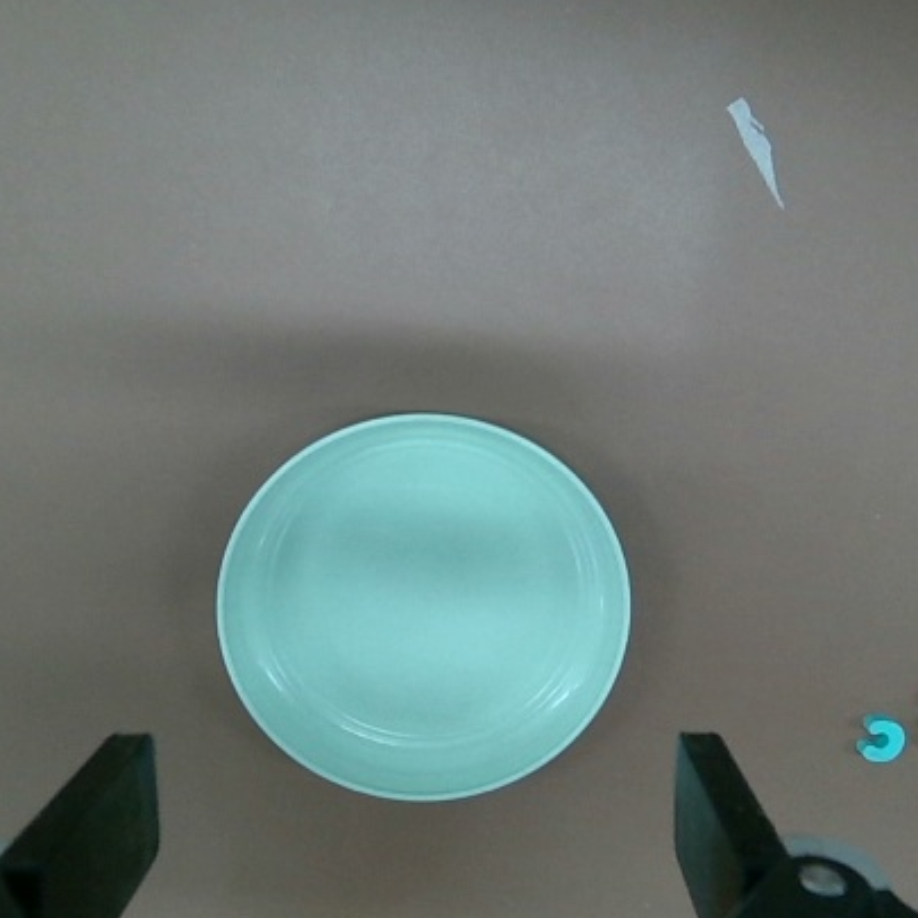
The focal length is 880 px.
From the viewpoint of this photo, the paper scrap is 41 cm away.
The width of the blue plate is 20 cm.
The distance between the lens and the blue plate is 44 cm.
